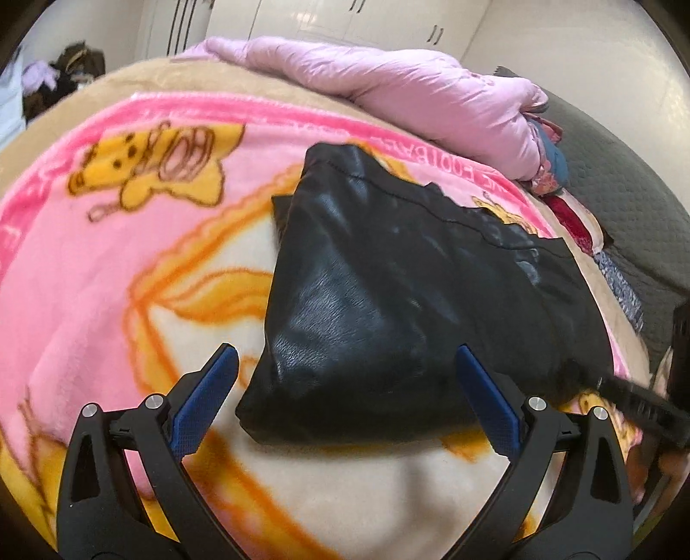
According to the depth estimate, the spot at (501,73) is 1.308 meters from the camera.
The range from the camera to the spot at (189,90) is 0.444 meters.
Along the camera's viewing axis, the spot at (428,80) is 0.532 meters out.
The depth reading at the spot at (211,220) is 0.202 meters.
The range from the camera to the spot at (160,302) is 0.141 meters.
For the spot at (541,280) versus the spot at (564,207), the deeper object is the spot at (564,207).
